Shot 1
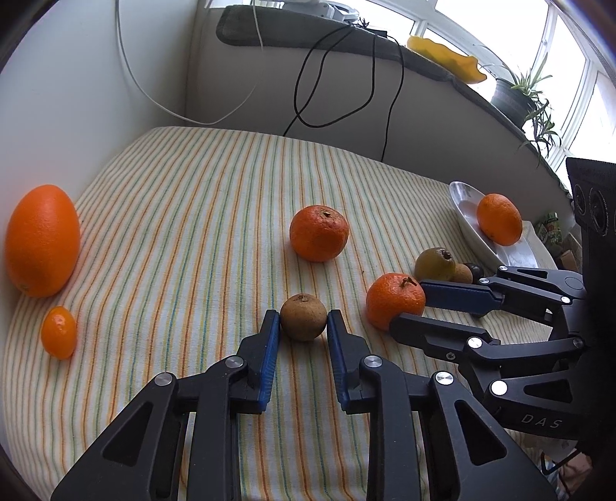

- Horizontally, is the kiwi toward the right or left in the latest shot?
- Right.
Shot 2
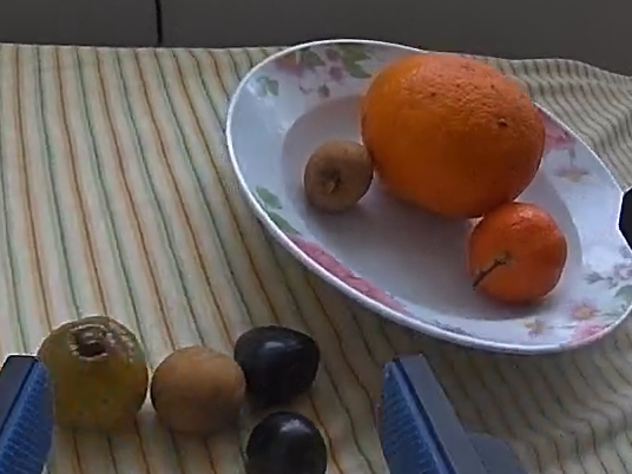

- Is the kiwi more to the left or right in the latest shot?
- Left.
